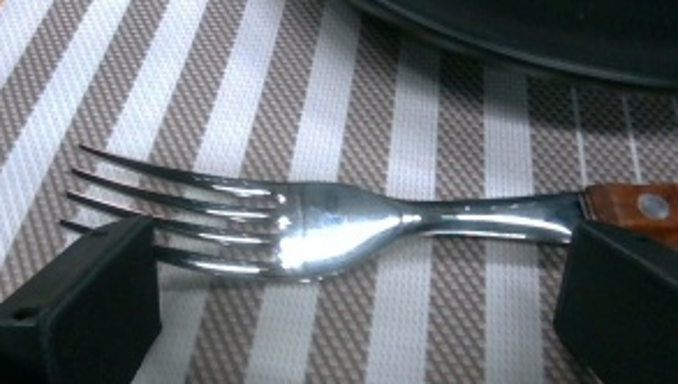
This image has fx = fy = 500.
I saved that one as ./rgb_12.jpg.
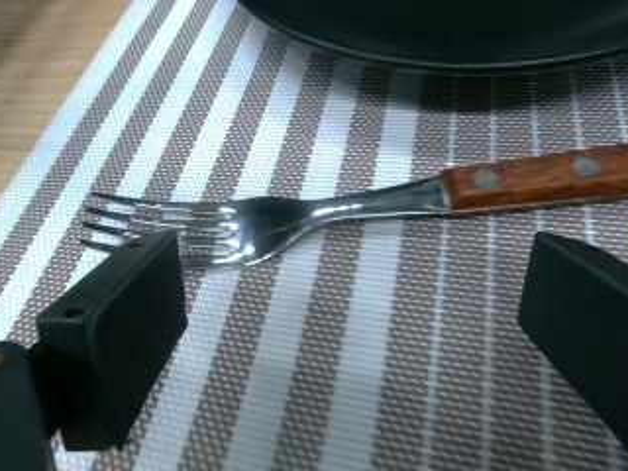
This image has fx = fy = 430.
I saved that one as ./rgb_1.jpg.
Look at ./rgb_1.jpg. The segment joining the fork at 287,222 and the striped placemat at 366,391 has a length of 53 mm.
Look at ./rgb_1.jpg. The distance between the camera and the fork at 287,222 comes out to 130 mm.
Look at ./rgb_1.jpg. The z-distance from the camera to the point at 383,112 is 152 mm.
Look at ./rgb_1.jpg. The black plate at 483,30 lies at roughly 152 mm from the camera.
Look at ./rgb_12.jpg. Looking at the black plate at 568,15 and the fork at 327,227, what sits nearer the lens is the fork.
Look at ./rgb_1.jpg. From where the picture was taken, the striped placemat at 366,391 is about 106 mm away.
